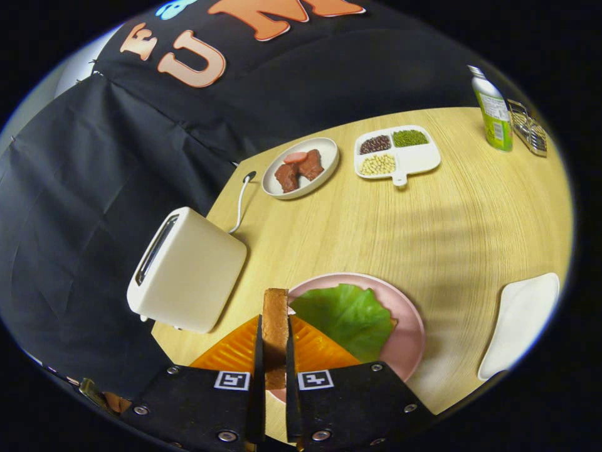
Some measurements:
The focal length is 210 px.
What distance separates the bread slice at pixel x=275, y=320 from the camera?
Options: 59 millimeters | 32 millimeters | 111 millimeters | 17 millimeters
111 millimeters
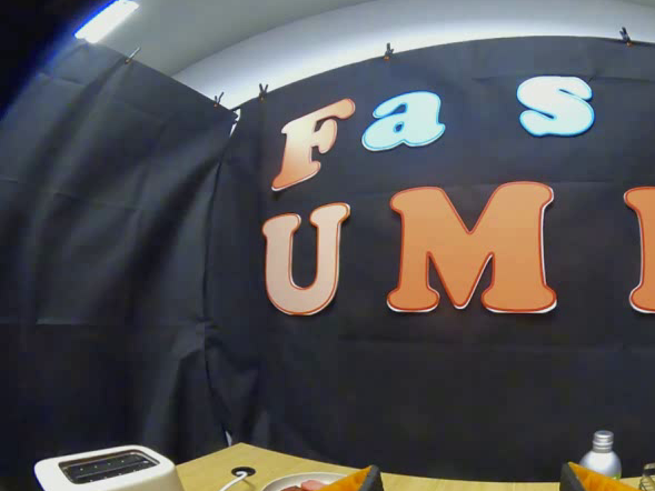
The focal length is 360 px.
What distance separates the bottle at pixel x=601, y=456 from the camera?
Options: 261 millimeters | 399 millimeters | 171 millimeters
261 millimeters
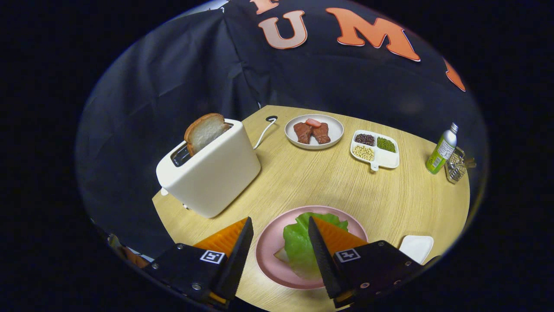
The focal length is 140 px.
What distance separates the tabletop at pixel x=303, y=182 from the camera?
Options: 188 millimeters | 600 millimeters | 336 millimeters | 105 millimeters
336 millimeters
